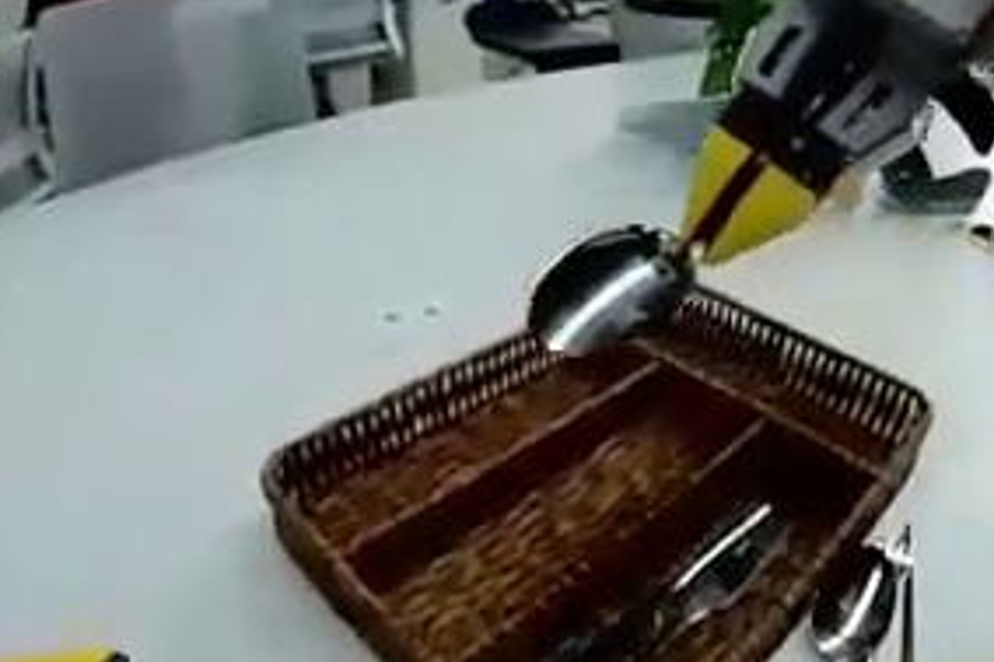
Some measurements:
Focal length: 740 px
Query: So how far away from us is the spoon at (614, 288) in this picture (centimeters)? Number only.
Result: 25.1
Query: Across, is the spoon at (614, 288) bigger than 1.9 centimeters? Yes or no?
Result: yes
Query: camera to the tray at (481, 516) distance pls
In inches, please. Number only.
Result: 15.8
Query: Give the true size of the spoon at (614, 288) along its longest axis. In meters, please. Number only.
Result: 0.063
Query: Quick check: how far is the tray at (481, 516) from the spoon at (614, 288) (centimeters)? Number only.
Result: 20.4
